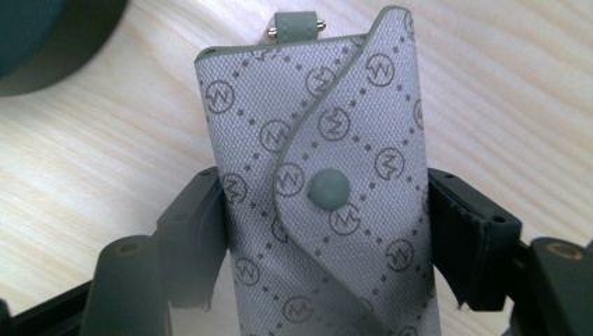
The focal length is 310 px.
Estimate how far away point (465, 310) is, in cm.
16.5
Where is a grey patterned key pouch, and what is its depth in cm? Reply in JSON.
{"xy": [312, 101], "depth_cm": 7.7}
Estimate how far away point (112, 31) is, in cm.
13.2
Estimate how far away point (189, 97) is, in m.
0.14
